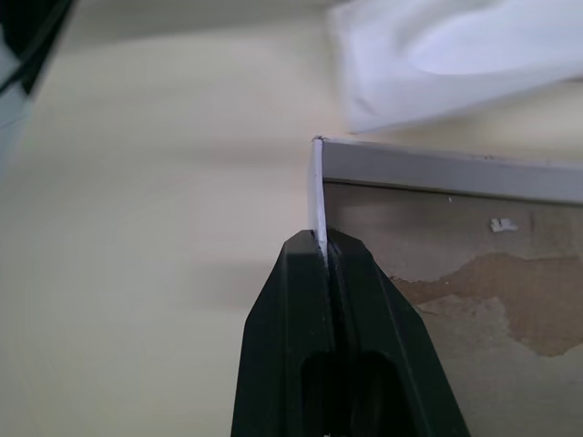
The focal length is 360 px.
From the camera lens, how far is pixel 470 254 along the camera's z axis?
11.2 cm

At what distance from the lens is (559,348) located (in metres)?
0.103

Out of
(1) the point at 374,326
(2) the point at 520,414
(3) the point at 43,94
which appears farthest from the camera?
(3) the point at 43,94

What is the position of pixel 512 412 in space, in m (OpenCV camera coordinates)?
(0.059, 0.051, 0.093)

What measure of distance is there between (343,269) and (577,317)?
0.088 metres

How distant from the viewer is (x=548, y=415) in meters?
0.095

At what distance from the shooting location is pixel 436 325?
10.0 cm

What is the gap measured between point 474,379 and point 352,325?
0.058m

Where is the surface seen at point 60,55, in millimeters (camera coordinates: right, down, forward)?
(-137, -99, 215)

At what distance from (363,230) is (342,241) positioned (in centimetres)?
3.1

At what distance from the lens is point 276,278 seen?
7.4 cm

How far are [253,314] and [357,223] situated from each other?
0.185 ft

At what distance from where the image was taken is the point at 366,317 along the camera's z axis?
62 mm

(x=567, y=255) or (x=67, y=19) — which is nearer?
(x=567, y=255)

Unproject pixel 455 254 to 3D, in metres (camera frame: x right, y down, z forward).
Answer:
(0.053, 0.011, 0.111)

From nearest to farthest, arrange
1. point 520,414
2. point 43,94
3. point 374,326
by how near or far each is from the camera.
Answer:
point 374,326 → point 520,414 → point 43,94

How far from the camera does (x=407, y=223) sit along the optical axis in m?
0.114

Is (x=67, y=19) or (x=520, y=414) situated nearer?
(x=520, y=414)

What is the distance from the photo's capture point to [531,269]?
0.113 m

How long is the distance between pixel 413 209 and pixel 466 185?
21 mm

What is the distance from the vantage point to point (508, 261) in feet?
0.369

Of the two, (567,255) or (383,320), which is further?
(567,255)

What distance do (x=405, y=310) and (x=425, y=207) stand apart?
6.2 centimetres
